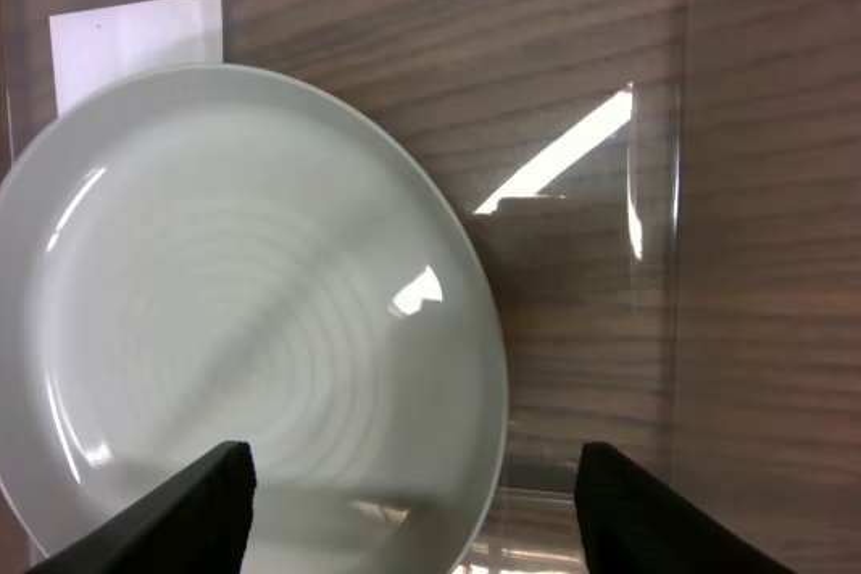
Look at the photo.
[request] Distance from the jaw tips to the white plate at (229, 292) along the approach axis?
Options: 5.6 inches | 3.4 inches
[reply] 3.4 inches
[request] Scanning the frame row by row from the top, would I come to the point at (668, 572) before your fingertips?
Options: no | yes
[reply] no
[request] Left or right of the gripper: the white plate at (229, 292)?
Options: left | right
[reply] left
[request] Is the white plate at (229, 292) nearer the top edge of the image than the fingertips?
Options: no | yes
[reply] yes
